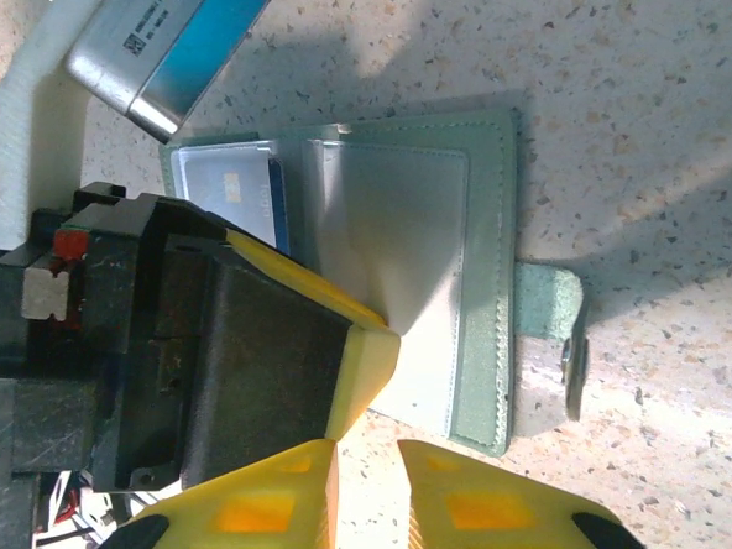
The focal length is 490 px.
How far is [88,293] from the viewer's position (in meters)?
0.095

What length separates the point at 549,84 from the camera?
12.2 cm

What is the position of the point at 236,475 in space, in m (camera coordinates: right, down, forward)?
(-0.020, 0.031, 0.074)

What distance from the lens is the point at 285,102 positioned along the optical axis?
0.174m

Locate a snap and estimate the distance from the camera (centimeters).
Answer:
(576, 361), 13.5 centimeters

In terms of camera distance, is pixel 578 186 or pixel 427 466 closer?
pixel 427 466

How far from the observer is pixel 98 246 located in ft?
0.305

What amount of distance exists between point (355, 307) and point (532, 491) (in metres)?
0.092

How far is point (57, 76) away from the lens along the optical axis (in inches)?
3.85

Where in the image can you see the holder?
(486, 292)

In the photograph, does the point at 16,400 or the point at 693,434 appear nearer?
the point at 16,400

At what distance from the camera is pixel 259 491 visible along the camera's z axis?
2.73 inches

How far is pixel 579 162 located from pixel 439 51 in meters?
0.050

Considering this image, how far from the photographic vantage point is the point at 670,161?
11.1 cm

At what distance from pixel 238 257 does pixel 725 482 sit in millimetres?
132

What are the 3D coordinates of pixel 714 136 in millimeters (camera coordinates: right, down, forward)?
(75, -30, 105)

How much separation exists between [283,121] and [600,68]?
106 mm

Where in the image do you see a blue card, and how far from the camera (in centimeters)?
[240, 193], 18.3 centimeters

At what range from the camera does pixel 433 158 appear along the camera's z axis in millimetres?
146

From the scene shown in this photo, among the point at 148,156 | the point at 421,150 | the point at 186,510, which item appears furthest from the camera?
the point at 148,156
